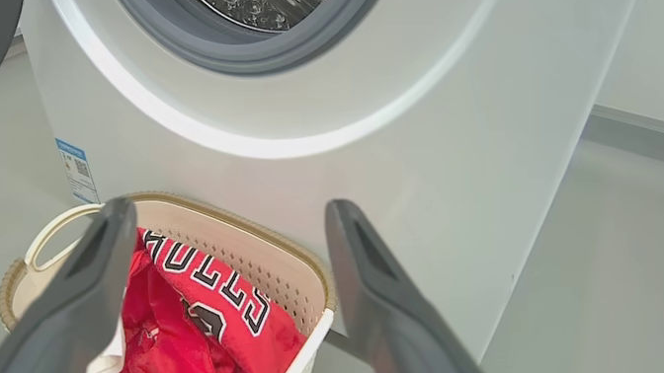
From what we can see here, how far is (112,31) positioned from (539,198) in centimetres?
39.3

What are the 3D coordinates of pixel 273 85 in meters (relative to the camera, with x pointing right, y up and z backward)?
(-0.049, 0.085, -0.404)

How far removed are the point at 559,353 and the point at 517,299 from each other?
7.4 cm

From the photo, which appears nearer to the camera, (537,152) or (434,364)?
(434,364)

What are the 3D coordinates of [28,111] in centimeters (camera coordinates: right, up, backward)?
(-60.7, 15.1, -87.1)

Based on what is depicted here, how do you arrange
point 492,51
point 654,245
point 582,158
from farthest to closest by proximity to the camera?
point 582,158 → point 654,245 → point 492,51

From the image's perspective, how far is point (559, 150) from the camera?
1.047 feet

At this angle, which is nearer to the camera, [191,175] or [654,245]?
[191,175]

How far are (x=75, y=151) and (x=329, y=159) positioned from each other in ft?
1.20

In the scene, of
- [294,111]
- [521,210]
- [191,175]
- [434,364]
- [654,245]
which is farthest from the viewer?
[654,245]

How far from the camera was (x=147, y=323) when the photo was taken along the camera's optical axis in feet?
1.36

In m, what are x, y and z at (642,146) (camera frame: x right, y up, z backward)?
(0.489, 0.067, -0.912)

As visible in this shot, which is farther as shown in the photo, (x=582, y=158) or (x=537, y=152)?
(x=582, y=158)

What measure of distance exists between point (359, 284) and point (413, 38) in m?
0.28

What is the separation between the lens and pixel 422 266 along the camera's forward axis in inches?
16.37

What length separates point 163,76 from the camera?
0.45m

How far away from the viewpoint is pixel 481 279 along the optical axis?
39.8 centimetres

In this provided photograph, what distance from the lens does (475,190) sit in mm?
357

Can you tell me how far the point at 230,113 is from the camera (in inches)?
17.32

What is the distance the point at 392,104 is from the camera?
0.36 meters

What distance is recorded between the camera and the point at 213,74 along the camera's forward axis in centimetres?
42.5

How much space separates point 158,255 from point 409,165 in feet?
0.73

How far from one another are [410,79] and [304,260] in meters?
0.19
